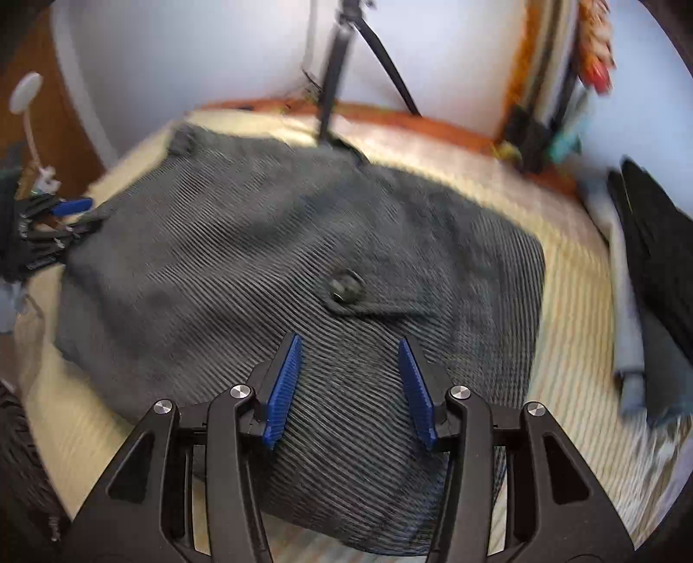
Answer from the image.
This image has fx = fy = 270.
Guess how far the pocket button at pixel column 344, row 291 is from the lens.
Its depth is about 14.2cm.
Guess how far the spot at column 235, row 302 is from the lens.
Its depth is about 13.4cm.
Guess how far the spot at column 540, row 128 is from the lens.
Its depth is about 20.9cm.
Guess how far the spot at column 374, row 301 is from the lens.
Its depth is about 13.8cm.
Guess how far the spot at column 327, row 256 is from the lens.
Its depth is about 15.2cm.
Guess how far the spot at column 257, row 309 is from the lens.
Its depth is about 13.4cm.
